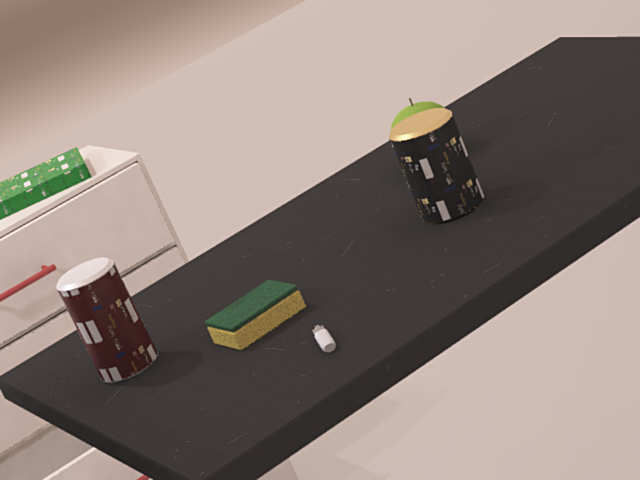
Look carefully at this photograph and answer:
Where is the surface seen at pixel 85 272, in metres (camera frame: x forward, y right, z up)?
(1.712, -0.246, -0.034)

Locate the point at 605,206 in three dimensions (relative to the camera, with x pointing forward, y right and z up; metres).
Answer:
(1.652, 0.289, 0.034)

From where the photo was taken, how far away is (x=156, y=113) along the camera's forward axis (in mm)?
6117

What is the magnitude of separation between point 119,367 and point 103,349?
2.6 centimetres

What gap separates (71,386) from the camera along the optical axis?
178.0cm

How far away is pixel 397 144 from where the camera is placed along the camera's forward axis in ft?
5.784

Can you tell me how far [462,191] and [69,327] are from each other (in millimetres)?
1180

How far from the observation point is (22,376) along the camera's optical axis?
1.870 metres

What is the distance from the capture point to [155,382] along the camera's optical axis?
1696mm

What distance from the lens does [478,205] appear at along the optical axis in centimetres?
178.8

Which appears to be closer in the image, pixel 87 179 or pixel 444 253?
pixel 444 253

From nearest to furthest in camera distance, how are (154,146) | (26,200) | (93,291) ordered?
(93,291) < (26,200) < (154,146)

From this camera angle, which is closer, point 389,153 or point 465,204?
point 465,204

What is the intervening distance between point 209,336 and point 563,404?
1257 millimetres

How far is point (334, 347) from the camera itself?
5.207 ft

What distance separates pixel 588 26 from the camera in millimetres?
4931

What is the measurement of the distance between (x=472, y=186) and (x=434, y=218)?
5.4cm
